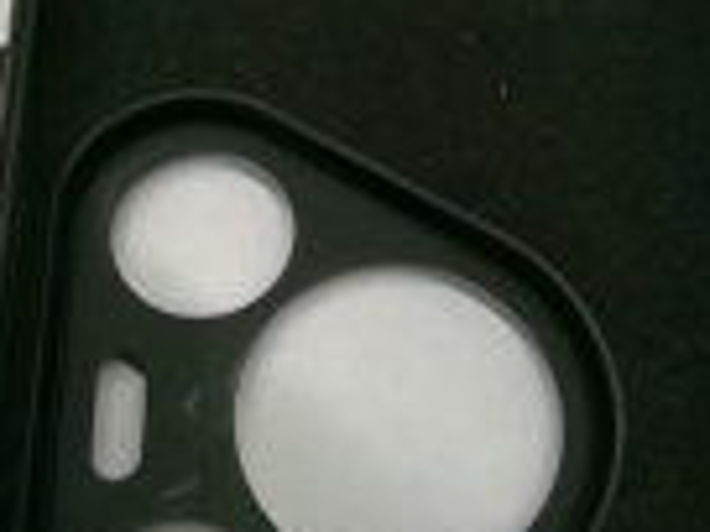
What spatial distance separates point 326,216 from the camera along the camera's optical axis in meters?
0.094

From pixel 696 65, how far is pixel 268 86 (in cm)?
3.8

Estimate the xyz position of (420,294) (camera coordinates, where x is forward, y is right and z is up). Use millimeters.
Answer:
(92, 5, -2)

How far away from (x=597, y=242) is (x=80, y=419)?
0.143 ft

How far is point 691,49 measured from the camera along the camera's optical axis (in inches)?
3.96

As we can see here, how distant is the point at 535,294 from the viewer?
92mm

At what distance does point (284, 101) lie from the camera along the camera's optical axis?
0.097 meters

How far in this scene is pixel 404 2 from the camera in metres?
0.102

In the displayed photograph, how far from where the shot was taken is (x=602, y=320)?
0.091 m

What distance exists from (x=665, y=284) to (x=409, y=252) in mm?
21

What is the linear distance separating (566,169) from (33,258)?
0.147 ft

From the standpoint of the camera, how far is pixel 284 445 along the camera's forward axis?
8.8 cm

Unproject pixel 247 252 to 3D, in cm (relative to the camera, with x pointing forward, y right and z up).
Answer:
(9.3, -0.9, 0.1)

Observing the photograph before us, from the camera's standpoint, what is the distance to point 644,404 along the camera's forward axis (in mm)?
89

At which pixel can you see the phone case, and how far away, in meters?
(456, 86), 0.099 meters
